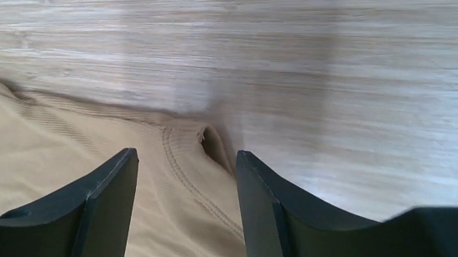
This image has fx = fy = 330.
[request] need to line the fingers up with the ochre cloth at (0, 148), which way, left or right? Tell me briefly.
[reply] Going by the photo, left.
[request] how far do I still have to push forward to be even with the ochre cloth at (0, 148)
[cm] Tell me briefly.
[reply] 6.8 centimeters more.
